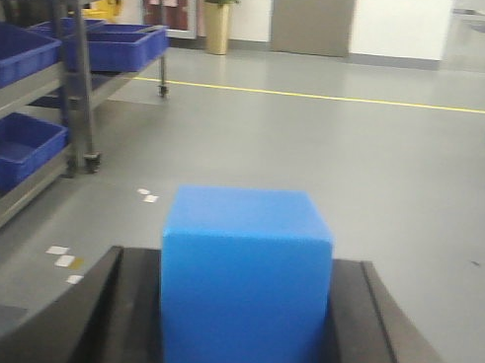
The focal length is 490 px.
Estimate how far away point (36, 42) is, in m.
2.10
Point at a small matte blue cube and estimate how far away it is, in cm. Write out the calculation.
Pixel: (247, 264)
Edge pixels: (162, 282), (328, 290)
Span in the image = √((328 - 162)² + (290 - 282)²) = 166 px
Physical span ≈ 3.2 cm
Distance from the camera = focal length × physical span / span in the image = 490 × 3.2 / 166 = 9.4 cm
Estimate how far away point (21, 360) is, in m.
0.07
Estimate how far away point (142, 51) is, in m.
3.04
